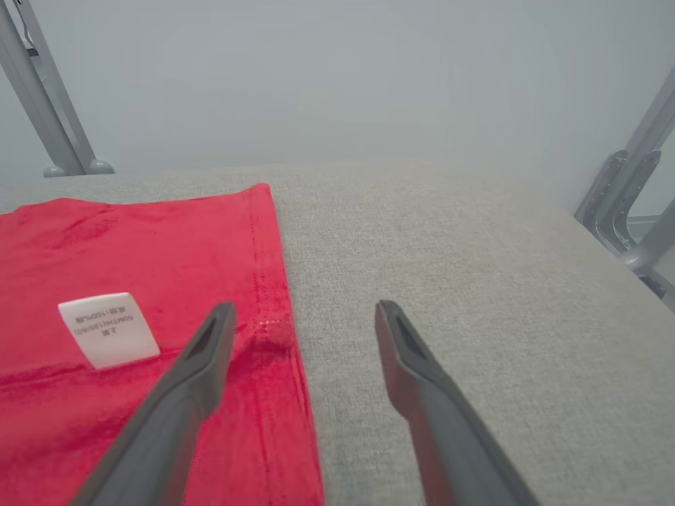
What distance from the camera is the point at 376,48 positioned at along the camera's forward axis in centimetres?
52.8

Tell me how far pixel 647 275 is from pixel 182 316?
809 mm

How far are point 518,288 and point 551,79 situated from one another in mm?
528

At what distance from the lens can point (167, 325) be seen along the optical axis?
15.7 cm

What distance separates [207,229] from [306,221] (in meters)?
0.068

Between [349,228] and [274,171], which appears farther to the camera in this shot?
[274,171]

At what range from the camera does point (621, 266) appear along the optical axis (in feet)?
0.816

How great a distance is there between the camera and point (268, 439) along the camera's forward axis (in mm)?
125

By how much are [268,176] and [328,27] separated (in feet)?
1.038

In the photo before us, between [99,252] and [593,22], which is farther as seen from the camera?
[593,22]

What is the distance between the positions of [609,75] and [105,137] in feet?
2.679

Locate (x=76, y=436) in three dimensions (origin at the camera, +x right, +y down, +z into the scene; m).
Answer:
(-0.095, 0.067, 0.111)

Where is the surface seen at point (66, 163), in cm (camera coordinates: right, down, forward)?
(-47.0, -15.8, 56.4)

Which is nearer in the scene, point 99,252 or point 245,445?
point 245,445

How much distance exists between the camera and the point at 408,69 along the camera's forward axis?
0.552m

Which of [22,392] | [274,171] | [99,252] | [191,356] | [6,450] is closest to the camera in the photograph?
[191,356]

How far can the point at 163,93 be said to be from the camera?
523 mm

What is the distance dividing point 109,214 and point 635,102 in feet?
2.612

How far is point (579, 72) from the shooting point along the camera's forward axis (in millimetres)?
584

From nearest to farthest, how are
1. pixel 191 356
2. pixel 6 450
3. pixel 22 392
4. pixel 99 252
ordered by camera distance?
pixel 191 356 < pixel 6 450 < pixel 22 392 < pixel 99 252

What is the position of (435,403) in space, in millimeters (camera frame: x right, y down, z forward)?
(20, 32, 73)

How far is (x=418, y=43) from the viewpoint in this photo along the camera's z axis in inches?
20.92

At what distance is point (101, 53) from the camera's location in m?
0.477
